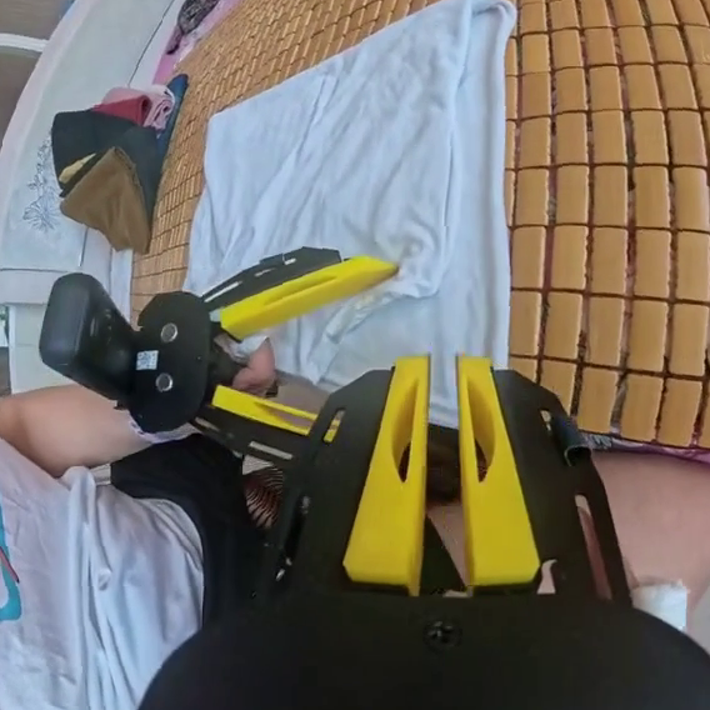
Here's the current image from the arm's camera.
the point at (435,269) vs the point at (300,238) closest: point at (435,269)
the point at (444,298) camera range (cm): 20.9
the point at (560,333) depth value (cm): 16.4
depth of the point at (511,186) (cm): 17.9
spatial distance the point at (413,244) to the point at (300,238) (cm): 12.5
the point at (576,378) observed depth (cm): 15.9
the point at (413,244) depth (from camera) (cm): 22.3
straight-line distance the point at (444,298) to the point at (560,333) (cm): 7.4
